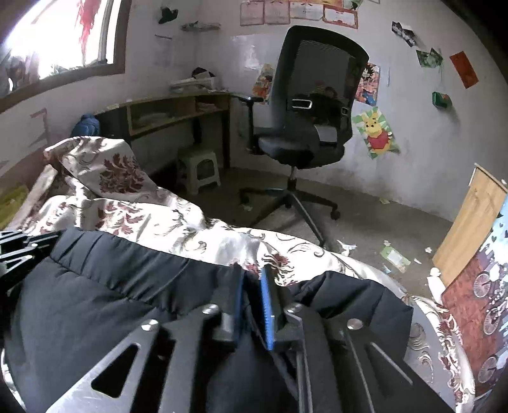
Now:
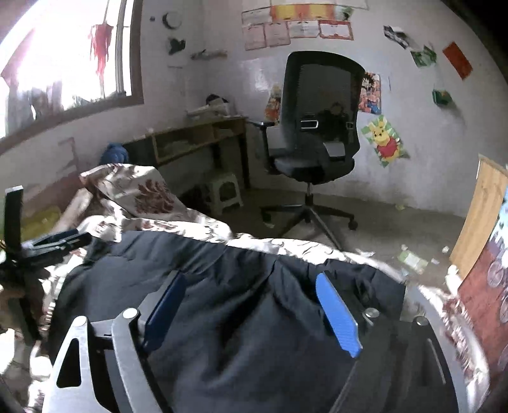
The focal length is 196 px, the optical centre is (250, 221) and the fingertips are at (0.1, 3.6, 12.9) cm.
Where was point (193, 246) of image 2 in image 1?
[140, 257]
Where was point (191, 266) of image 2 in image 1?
[135, 287]
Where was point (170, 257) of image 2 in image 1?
[107, 273]
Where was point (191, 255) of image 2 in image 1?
[136, 271]
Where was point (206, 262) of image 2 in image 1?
[156, 283]
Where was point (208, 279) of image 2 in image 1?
[158, 309]
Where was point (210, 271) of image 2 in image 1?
[162, 297]
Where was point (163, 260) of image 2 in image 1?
[98, 276]
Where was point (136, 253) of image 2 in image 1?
[71, 261]
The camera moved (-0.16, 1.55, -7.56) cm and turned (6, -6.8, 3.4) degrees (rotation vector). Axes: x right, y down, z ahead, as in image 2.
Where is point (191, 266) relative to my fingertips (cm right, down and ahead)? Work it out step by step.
Same point in image 1: (135, 287)
Lens distortion: too large to triangulate
Estimated depth ≈ 18.4 cm
Right of the camera ≈ -5.8 cm
Down from the camera ≈ 4.4 cm
Offset = (right, down, depth) − fingertips = (-5.8, 4.4, 18.4) − (0.1, 3.6, 12.9) = (-5.9, 0.8, 5.5) cm
Between the fingers? no
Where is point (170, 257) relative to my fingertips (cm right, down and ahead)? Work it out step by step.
Same point in image 1: (107, 273)
Lens distortion: too large to triangulate
Estimated depth ≈ 18.4 cm
Right of the camera ≈ -8.1 cm
Down from the camera ≈ 3.6 cm
Offset = (right, down, depth) − fingertips = (-8.1, 3.6, 18.4) − (0.1, 3.6, 12.9) = (-8.2, 0.0, 5.5) cm
Between the fingers? no
